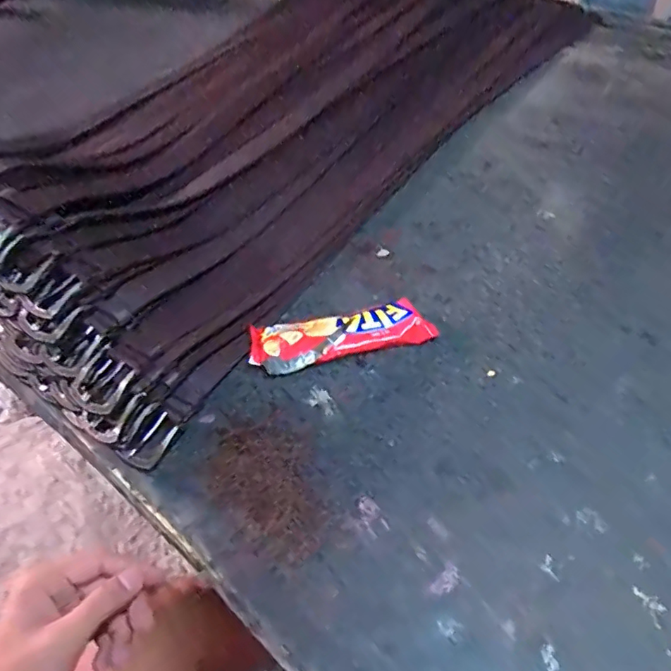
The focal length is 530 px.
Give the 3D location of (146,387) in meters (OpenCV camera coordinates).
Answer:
(-0.159, 0.044, 0.449)

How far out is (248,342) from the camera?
51.2 cm

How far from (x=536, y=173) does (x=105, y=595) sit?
663 mm

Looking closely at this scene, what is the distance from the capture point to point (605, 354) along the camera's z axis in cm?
49.8

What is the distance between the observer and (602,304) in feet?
1.767

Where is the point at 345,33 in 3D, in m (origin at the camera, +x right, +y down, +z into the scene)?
(0.017, -0.515, 0.905)

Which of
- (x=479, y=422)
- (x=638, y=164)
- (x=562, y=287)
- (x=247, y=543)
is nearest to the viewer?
(x=247, y=543)

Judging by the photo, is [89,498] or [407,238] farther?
[89,498]

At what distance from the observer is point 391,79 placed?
808 mm

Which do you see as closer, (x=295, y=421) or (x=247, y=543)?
(x=247, y=543)

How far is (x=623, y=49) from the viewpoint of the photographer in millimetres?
903

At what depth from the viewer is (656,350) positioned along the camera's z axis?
1.637 feet

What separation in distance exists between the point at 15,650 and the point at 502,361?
1.405 feet

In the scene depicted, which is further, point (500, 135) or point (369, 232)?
point (500, 135)

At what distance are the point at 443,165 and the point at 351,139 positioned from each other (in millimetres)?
130

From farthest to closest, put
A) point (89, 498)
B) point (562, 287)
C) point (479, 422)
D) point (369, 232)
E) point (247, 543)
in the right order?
1. point (89, 498)
2. point (369, 232)
3. point (562, 287)
4. point (479, 422)
5. point (247, 543)

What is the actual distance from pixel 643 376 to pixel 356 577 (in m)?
0.314

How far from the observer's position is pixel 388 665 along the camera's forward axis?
344 millimetres

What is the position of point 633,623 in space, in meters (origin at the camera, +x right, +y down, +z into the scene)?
(0.200, 0.193, 0.356)

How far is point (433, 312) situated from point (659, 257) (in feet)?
0.881

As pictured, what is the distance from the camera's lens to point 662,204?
650 millimetres

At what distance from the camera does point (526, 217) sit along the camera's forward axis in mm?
636

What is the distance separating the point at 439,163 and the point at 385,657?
57.6 centimetres
